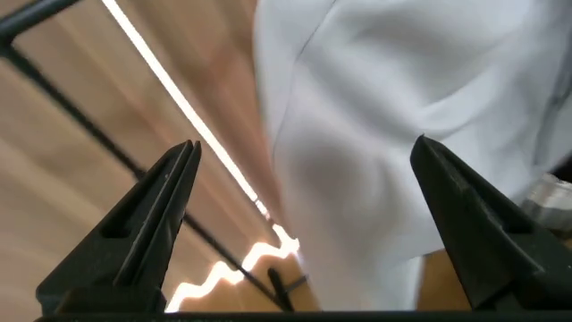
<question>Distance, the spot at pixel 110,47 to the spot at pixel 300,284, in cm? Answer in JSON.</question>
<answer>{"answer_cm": 95}</answer>
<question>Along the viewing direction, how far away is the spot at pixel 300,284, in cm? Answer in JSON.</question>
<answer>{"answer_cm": 109}</answer>
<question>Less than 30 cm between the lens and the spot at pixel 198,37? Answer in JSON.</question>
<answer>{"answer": false}</answer>
